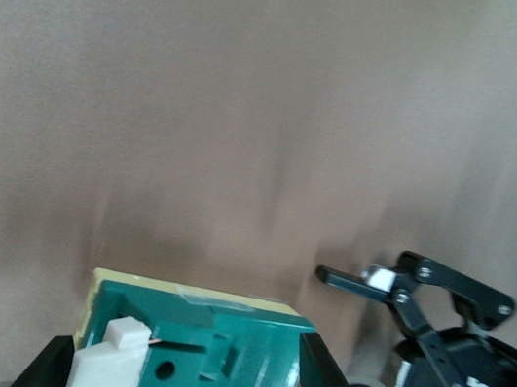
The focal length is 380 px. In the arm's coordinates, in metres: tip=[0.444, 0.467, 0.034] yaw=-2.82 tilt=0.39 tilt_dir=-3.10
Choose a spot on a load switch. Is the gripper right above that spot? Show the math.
Load switch: at (221, 353)
Spot straight below the gripper: (188, 339)
Error right in the image ≈ 0.018 m
Error up in the image ≈ -0.015 m
Image right, in the arm's axes = (cos(yaw), sin(yaw)) = (cos(-2.82), sin(-2.82)) = (-0.949, -0.316)
Image up, in the arm's axes = (-sin(yaw), cos(yaw)) = (0.316, -0.949)
Move = error right * image right + error up * image up = 0.018 * (-0.949, -0.316) + (-0.015) * (0.316, -0.949) = (-0.022, 0.009) m
Target = tip + move = (0.444, 0.467) + (-0.022, 0.009) = (0.422, 0.476) m
Length of the move = sqrt((-0.022)^2 + 0.009^2) = 0.024 m
Lined up (within 0.02 m)? 0.024 >= 0.02, so no
